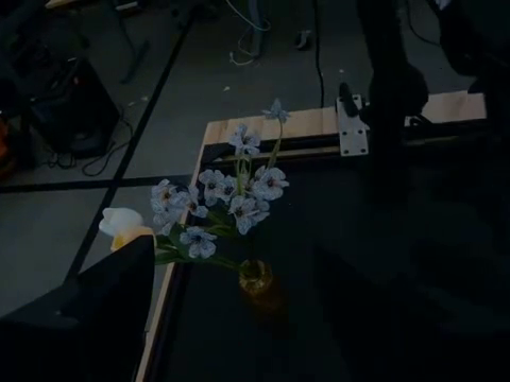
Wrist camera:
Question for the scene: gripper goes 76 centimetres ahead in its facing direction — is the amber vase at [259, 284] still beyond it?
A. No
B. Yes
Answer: A
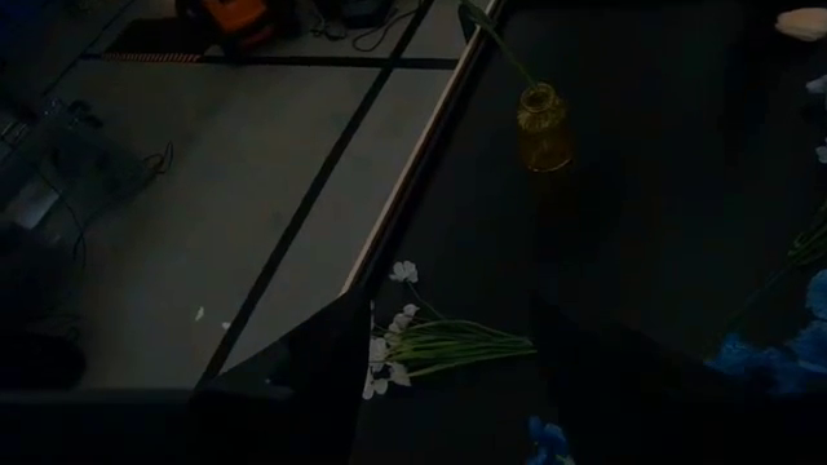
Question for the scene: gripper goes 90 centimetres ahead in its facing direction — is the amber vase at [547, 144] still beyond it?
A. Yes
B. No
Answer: B
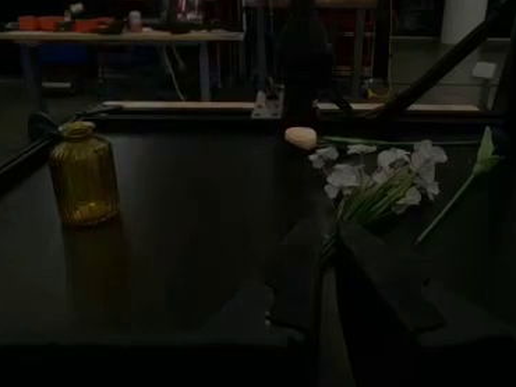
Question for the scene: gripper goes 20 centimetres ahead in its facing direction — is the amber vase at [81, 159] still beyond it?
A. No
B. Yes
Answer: B
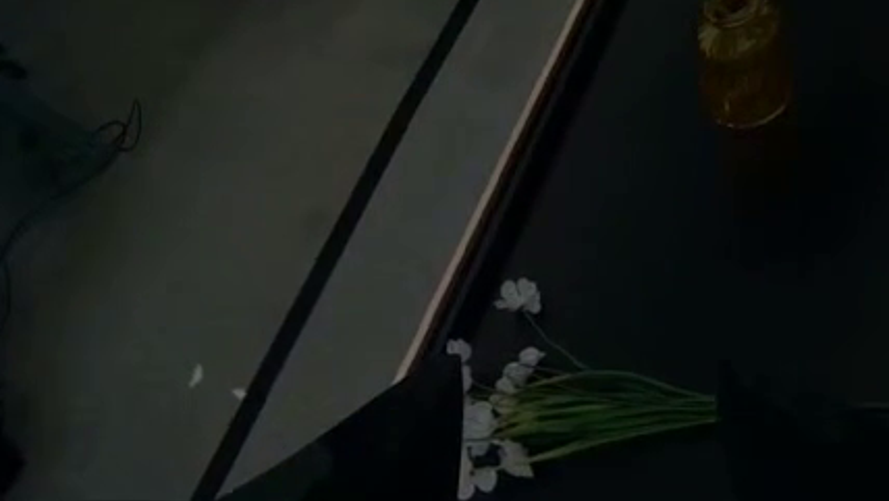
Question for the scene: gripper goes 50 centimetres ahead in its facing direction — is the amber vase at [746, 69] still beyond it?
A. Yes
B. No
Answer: B
